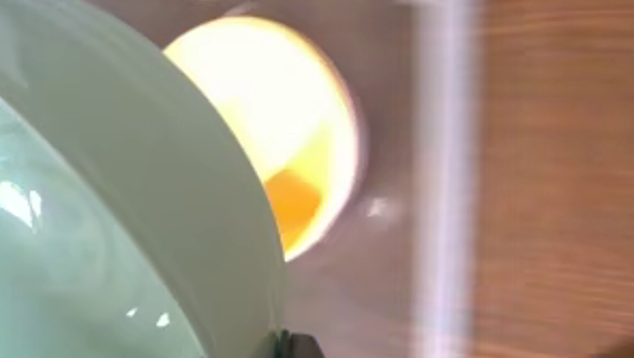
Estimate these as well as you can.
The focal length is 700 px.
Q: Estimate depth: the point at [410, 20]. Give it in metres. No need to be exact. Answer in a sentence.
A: The depth of the point at [410, 20] is 0.35 metres.
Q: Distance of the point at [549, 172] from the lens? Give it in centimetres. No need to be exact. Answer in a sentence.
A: The point at [549, 172] sits 32 centimetres from the camera.
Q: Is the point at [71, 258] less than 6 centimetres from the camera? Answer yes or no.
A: no
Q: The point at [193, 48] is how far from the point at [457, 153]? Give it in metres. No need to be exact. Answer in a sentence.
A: Going straight from the point at [457, 153] to the point at [193, 48] covers 0.13 metres.
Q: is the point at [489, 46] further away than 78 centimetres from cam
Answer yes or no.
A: no
